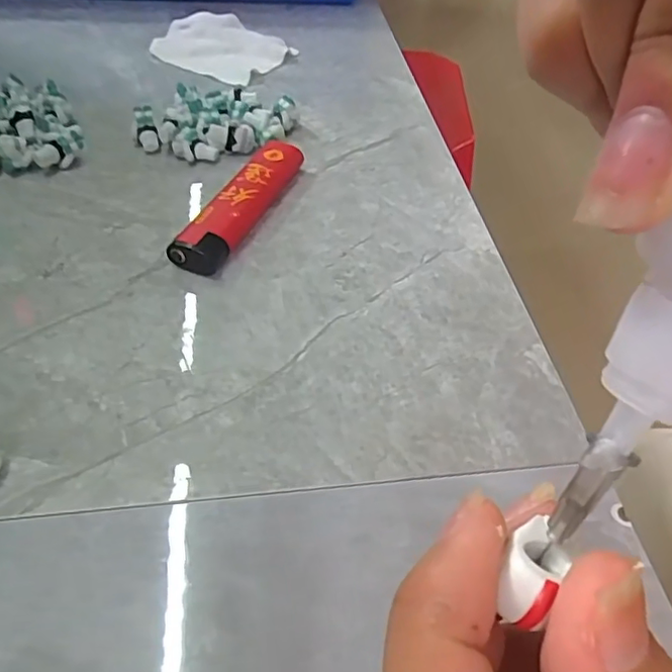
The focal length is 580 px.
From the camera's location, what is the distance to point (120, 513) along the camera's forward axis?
14.7cm

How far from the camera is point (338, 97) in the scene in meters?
0.301

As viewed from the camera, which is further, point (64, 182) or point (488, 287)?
point (64, 182)

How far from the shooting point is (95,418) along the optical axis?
165 mm

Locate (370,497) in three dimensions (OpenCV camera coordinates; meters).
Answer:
(0.009, 0.043, 0.154)

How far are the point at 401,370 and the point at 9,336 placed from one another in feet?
0.406

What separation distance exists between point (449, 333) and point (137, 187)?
0.461 ft

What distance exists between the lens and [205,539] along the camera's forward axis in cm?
14.4

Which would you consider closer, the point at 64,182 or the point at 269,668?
the point at 269,668

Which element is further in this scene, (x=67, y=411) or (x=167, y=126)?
(x=167, y=126)

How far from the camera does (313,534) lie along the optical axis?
0.147m

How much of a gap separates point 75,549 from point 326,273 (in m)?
0.119

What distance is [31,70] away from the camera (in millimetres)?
302

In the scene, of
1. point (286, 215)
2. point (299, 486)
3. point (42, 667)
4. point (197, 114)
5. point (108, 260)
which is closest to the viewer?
point (42, 667)

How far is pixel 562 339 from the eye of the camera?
2.077m

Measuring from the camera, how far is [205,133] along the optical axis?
25.5 cm

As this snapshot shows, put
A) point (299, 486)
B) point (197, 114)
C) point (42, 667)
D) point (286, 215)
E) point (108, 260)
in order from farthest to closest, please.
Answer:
point (197, 114), point (286, 215), point (108, 260), point (299, 486), point (42, 667)

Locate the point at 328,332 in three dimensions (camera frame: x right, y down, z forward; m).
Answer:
(-0.002, -0.001, 0.192)

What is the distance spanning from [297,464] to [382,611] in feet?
0.143

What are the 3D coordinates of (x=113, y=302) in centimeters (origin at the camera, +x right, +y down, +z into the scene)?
(-7.5, -1.1, 19.5)

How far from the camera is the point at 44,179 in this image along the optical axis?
0.780ft

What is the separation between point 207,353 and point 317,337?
0.117ft

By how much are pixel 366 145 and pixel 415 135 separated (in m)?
0.027
